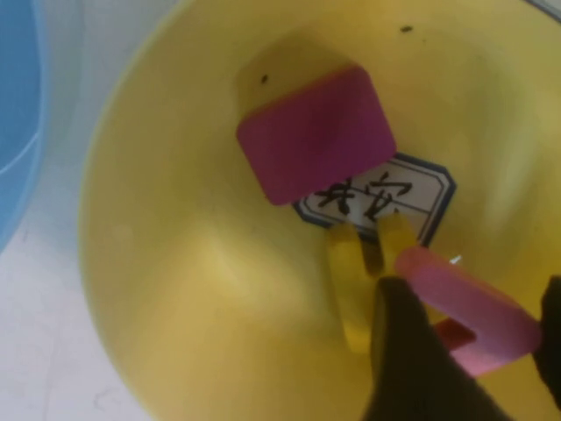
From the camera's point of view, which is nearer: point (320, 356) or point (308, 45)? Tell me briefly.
Comparing how far point (320, 356) and point (308, 45) are from the camera, the nearer is point (308, 45).
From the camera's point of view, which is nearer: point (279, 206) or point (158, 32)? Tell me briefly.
Comparing how far point (279, 206) and point (158, 32) are from the camera, the nearer is point (158, 32).
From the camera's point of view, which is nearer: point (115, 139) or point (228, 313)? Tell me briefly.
Comparing how far point (115, 139) and point (228, 313) are from the camera, the nearer is point (115, 139).
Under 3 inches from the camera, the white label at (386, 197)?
Nope
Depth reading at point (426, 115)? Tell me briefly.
In this image, the depth of point (426, 115) is roughly 5.2 inches.
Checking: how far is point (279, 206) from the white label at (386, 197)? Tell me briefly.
Measured in 3D, the distance from point (279, 206) to the white label at (386, 197) is 1.1 inches.
